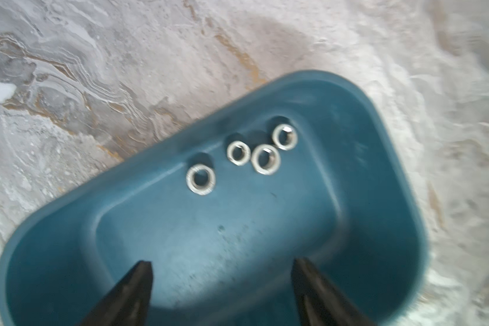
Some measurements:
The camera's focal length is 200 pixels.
how far away is the storage box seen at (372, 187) from the camera in this shot
In cm, please. Answer: 14.5 centimetres
If the end effector should aim straight at the storage box, what in-plane move is needed (cm)? Answer: Right: 11.1 centimetres / up: 0.2 centimetres
